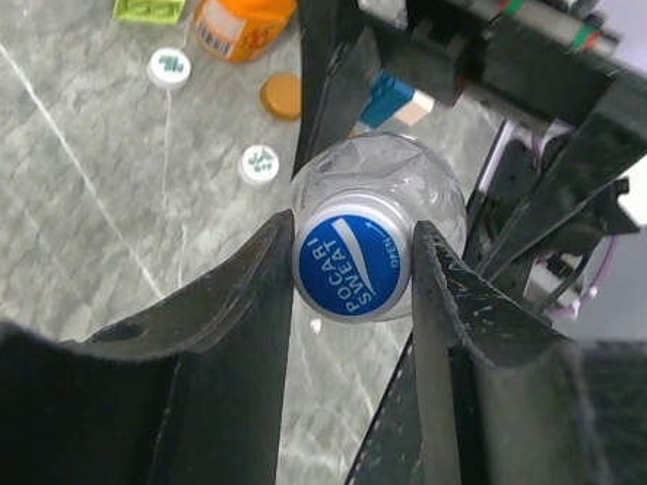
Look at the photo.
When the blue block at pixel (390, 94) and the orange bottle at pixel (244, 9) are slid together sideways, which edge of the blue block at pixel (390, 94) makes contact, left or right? left
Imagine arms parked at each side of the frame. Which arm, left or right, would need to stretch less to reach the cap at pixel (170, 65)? left
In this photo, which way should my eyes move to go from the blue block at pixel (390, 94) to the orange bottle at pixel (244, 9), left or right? left
